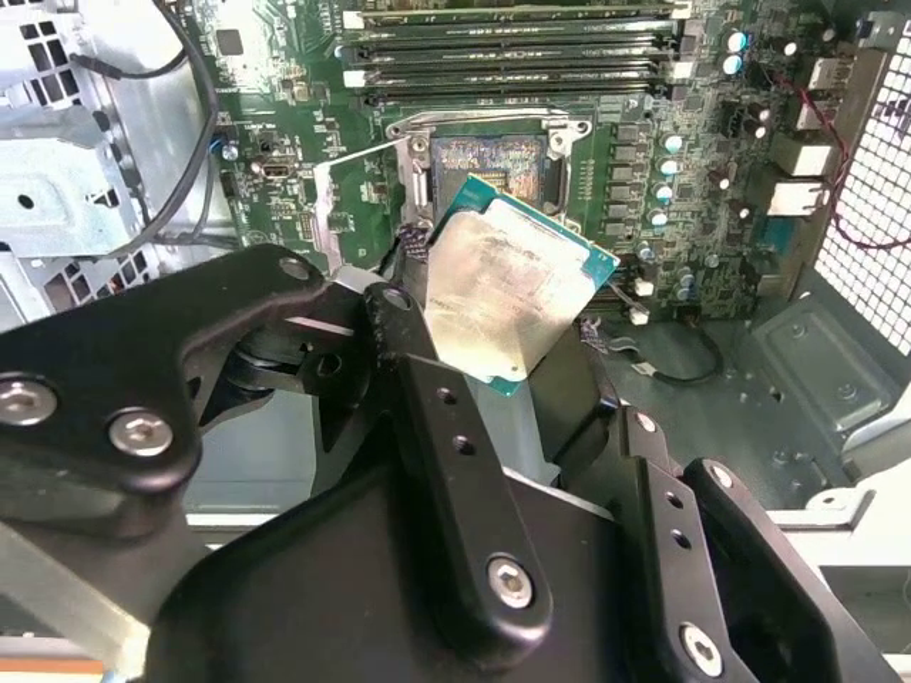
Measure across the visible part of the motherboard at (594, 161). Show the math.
Real size ~ 30.0 cm
Edge pixels: (219, 161), (829, 161)
Apparent size = 829 - 219 = 610 px
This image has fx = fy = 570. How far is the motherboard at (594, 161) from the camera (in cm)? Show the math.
Depth = focal length * real size / apparent size = 570 * 30.0 / 610 = 28.0 cm
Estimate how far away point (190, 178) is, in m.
0.258
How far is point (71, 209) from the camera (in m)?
0.225
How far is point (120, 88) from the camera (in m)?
0.287
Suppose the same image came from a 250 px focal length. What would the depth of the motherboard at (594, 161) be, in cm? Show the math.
Depth = focal length * real size / apparent size = 250 * 30.0 / 610 = 12.3 cm
